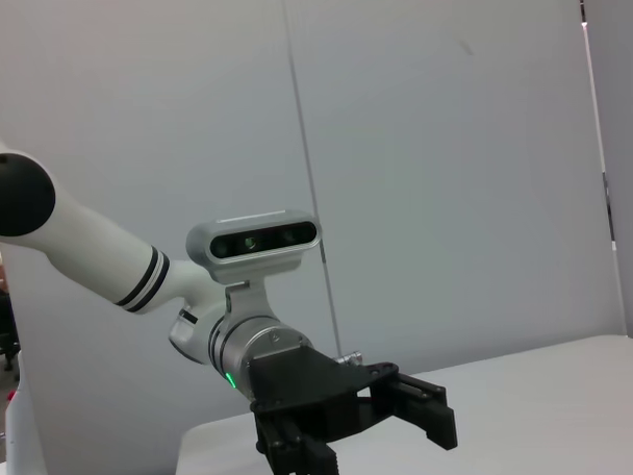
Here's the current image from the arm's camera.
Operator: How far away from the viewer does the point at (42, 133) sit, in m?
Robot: 0.77 m.
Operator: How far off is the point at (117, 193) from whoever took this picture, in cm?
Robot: 79 cm.
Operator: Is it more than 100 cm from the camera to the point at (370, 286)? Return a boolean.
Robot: False
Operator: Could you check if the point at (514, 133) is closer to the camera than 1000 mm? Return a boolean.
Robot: True
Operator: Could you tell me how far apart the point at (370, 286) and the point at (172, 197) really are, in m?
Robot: 0.28 m.
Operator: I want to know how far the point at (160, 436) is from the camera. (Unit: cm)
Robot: 81 cm.
